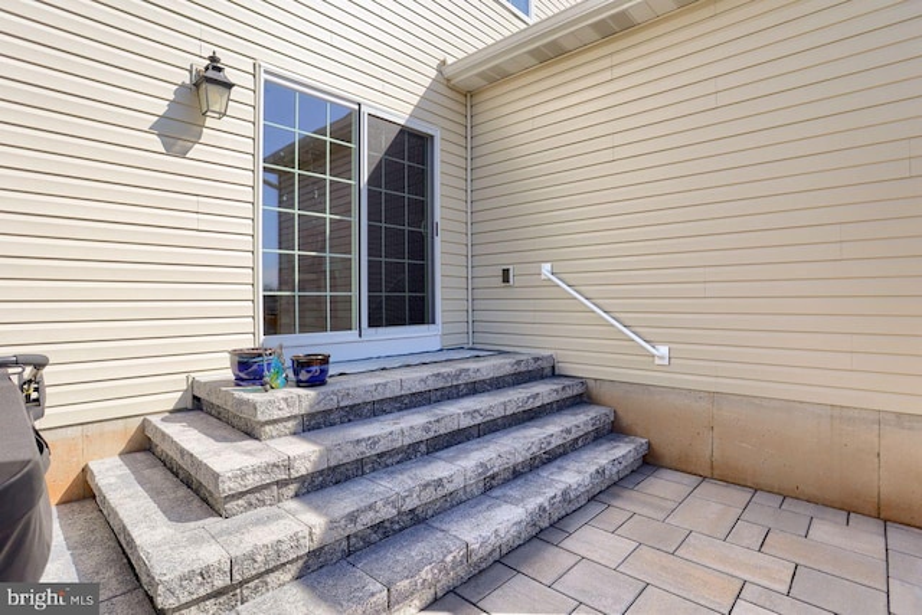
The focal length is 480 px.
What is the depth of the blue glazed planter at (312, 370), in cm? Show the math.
Opposite edges: (291, 368), (329, 368)
Real size: about 21.5 cm
Size in the image = 329 - 291 = 38 px
Depth = focal length * real size / size in the image = 480 * 21.5 / 38 = 271.6 cm
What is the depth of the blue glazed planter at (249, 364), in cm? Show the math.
Opposite edges: (229, 354), (275, 354)
Real size: about 25.5 cm
Size in the image = 275 - 229 = 46 px
Depth = focal length * real size / size in the image = 480 * 25.5 / 46 = 266.1 cm
